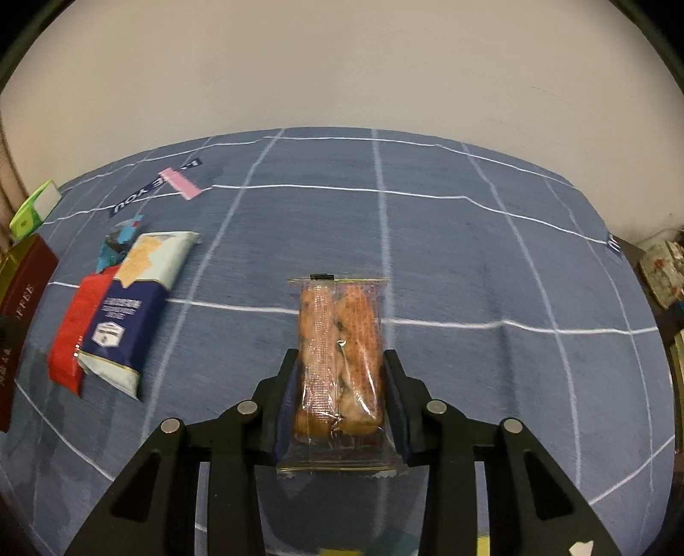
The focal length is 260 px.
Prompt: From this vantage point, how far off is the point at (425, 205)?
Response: 8.1 inches.

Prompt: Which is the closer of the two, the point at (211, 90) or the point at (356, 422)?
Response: The point at (356, 422).

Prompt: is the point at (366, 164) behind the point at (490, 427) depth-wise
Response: Yes.

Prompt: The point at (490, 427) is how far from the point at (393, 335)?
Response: 3.1 inches.

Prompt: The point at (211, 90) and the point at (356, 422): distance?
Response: 17.1 inches.

